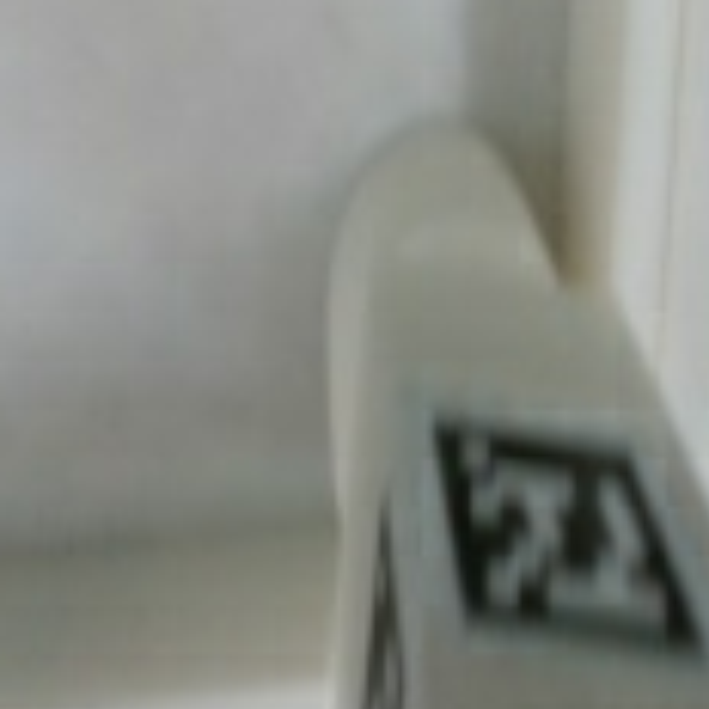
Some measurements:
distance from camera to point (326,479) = 15.1 cm
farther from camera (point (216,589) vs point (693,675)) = point (216,589)
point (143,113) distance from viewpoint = 13.8 cm
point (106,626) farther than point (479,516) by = 5.7 cm
